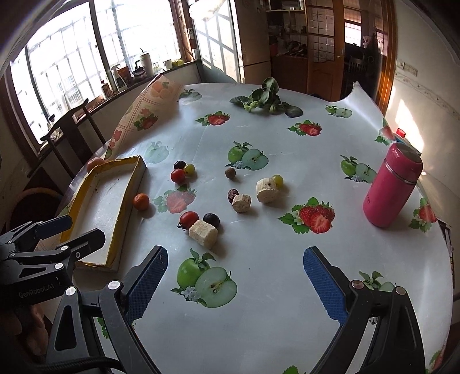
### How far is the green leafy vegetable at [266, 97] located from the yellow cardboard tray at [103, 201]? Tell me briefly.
Just about 541 millimetres.

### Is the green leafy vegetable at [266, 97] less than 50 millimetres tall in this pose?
No.

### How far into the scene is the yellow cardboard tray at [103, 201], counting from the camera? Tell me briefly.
366 millimetres.

